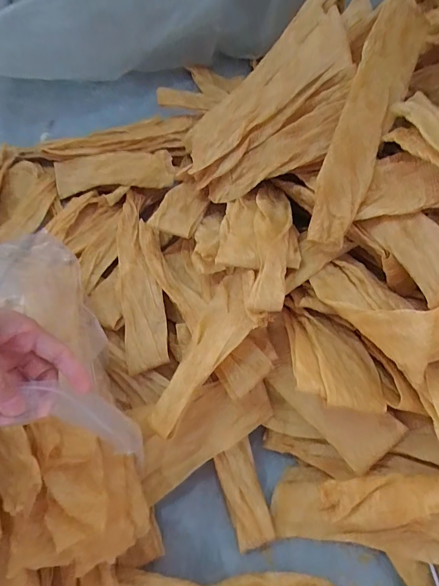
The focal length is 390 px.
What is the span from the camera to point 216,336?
1.710ft

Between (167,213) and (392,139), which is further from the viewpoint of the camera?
(167,213)

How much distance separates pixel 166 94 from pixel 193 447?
0.72 metres

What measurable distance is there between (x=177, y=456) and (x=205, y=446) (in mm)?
41

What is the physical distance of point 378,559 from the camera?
52.0cm

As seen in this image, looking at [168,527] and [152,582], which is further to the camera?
[168,527]

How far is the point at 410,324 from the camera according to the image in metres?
0.36

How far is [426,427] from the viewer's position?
1.518 feet

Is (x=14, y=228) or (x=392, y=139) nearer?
(x=392, y=139)

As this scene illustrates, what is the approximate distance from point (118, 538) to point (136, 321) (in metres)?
0.30

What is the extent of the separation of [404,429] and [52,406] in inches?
15.30

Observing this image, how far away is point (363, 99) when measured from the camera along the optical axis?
1.612 feet

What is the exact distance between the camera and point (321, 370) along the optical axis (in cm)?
43.0

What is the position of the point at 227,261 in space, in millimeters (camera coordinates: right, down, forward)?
(10, -40, 503)

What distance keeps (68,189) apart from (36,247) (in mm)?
214

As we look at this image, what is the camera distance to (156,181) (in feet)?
2.57

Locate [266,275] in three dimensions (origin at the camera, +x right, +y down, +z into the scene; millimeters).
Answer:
(57, -22, 469)

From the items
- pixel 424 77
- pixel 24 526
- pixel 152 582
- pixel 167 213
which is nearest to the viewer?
pixel 24 526

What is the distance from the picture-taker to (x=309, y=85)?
551 mm

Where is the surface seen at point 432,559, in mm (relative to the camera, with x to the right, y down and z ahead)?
(257, 321, 472)

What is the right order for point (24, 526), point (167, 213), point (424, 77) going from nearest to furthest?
1. point (24, 526)
2. point (424, 77)
3. point (167, 213)

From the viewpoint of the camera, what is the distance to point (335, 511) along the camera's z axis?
469 mm

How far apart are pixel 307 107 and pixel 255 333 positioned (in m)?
0.34
